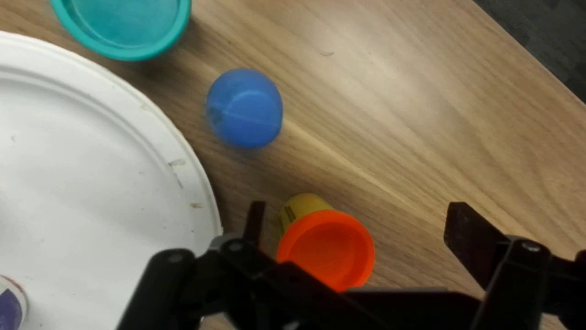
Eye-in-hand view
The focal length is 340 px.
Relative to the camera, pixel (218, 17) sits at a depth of 186 mm.
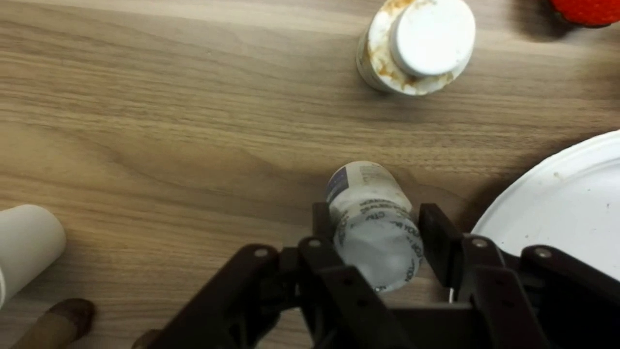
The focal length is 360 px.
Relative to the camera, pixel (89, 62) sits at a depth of 220 mm.
